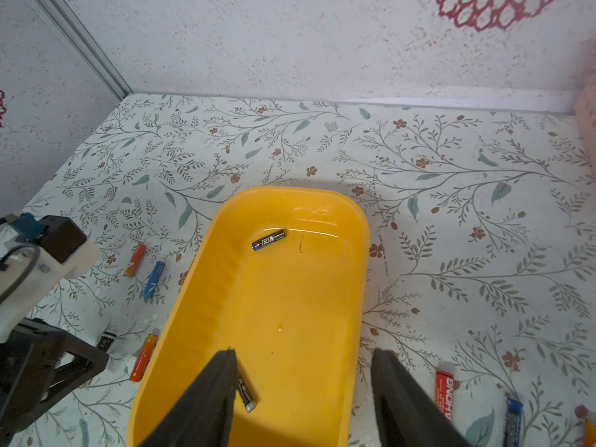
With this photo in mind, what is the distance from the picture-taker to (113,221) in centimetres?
41.3

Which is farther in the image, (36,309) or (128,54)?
(128,54)

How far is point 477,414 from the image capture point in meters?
0.208

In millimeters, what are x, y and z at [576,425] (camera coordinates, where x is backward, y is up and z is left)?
(-192, -142, -210)

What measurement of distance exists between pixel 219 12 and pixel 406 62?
30.9cm

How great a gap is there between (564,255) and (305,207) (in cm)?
26.1

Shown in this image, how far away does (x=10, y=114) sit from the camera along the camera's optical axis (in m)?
0.491

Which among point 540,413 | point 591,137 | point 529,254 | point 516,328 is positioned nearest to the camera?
point 540,413

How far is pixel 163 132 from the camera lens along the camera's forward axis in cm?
50.2

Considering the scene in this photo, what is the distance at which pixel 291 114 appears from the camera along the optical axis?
445mm

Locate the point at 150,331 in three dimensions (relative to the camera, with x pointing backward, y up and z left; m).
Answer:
(-0.308, -0.117, 0.172)

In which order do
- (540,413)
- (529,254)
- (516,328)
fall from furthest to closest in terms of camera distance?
1. (529,254)
2. (516,328)
3. (540,413)

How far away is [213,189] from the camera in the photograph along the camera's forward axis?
0.400m

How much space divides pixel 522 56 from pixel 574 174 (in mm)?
159

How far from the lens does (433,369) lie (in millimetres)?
228

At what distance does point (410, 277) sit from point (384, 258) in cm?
3.2

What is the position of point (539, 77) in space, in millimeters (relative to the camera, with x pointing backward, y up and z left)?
(-338, 183, -325)

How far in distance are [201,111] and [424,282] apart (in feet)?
1.576

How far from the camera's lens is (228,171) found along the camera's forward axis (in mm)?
411

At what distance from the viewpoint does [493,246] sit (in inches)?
10.50

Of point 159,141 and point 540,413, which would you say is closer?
point 540,413

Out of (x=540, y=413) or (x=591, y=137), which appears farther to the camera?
(x=591, y=137)

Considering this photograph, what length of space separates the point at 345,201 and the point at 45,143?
0.651 metres
